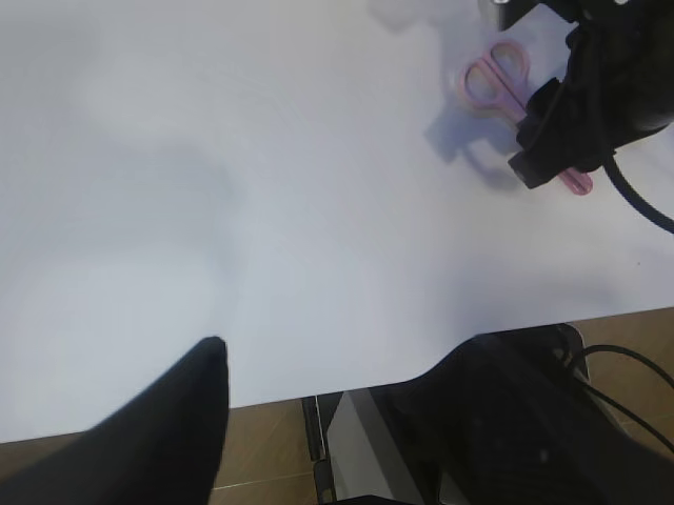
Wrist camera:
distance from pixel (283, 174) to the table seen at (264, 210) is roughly 0.028 m
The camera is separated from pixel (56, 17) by 0.334 m.
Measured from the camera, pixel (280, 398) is 0.349 m away.
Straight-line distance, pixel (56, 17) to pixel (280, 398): 0.287 m.
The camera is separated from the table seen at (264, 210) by 0.346 m.
